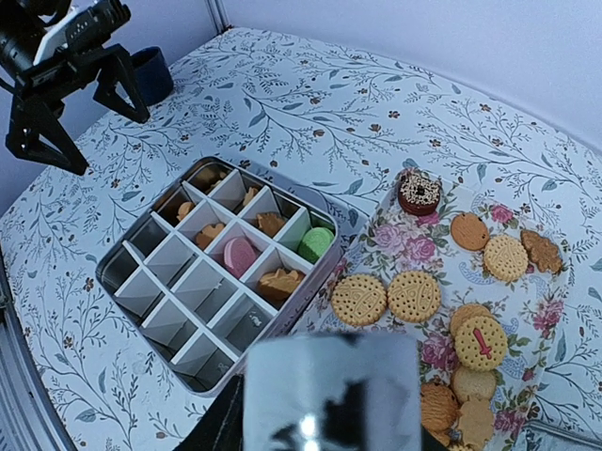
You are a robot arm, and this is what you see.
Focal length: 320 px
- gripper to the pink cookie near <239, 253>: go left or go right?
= left
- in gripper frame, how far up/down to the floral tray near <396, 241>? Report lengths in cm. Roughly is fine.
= 6 down
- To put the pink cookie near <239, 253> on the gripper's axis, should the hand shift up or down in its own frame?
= down
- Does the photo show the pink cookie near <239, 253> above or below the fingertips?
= above
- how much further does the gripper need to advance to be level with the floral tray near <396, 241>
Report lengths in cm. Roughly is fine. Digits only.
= 20
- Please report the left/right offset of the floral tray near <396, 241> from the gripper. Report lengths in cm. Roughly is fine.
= 9 to the right
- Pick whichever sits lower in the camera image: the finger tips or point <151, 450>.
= point <151, 450>
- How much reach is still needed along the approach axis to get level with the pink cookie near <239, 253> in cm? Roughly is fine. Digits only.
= 18
